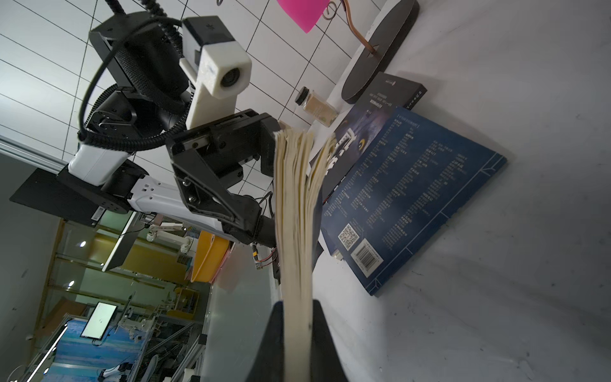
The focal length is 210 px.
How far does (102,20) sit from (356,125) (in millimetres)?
670

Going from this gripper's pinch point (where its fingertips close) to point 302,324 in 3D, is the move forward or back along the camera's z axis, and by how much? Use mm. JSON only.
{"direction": "back", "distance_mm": 19}

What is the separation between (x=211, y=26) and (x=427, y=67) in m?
0.33

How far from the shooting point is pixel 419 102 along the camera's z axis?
0.32 metres

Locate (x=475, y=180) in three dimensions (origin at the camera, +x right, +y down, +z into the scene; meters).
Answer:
(0.161, -0.009, 0.192)

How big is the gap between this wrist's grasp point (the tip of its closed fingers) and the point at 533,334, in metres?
0.17

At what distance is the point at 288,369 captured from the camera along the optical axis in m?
0.06

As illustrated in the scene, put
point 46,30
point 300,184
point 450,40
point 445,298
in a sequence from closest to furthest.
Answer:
1. point 300,184
2. point 445,298
3. point 450,40
4. point 46,30

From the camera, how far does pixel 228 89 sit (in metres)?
0.18

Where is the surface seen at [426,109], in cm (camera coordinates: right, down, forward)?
(18.2, -10.5, 29.8)

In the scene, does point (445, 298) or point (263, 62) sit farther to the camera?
point (263, 62)

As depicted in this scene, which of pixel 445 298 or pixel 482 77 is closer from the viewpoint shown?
pixel 445 298

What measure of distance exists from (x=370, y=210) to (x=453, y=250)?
9.0cm

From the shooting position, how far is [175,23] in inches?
7.83

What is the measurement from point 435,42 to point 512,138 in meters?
0.23

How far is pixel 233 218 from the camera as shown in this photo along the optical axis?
19.4cm

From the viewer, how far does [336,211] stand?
1.006 ft

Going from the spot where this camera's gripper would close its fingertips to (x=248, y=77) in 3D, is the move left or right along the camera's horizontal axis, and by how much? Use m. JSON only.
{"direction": "left", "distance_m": 0.042}

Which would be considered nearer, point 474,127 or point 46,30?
point 474,127

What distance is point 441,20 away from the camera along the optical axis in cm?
35.0

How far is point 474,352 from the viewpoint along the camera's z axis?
6.36 inches

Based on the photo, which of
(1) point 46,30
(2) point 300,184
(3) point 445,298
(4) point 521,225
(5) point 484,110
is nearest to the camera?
(2) point 300,184

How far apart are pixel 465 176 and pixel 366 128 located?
0.562 ft

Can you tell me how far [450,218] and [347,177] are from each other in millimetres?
131

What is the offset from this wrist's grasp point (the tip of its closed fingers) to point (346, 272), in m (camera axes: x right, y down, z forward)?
(0.070, 0.058, 0.209)

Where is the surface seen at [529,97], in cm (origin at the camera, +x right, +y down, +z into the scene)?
(21.5, -8.0, 19.7)

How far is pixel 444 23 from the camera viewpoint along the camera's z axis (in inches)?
13.48
